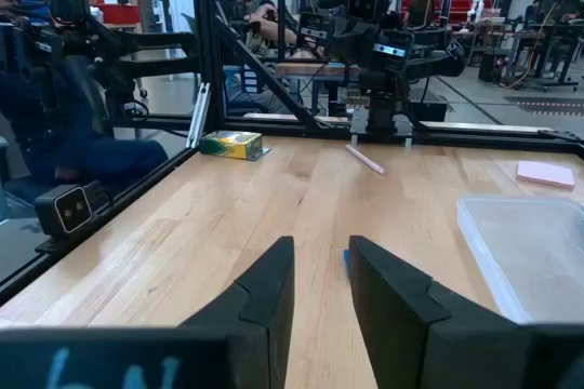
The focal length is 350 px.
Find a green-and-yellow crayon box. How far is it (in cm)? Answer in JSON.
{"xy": [225, 144], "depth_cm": 64.9}
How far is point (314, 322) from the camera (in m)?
0.29
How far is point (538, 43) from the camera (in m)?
4.41
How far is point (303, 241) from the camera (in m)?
0.40
